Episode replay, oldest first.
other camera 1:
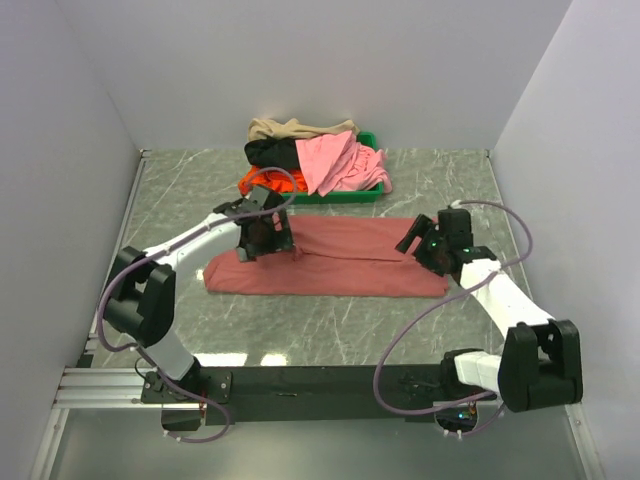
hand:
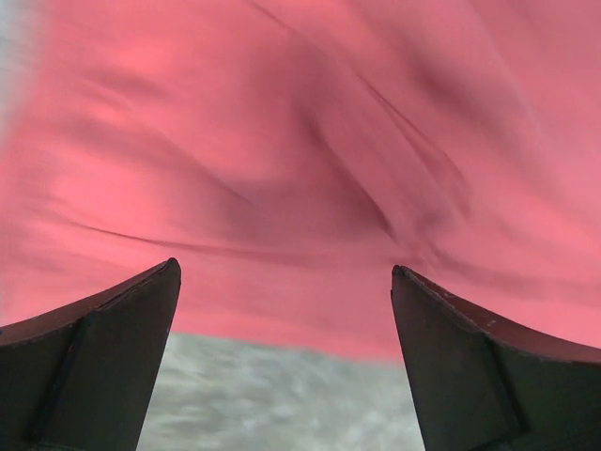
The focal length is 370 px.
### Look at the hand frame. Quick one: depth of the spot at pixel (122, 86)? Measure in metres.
0.178 meters

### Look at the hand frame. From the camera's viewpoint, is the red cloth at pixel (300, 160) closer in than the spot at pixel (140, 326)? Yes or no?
no

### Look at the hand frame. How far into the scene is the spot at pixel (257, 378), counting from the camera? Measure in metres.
0.268 meters

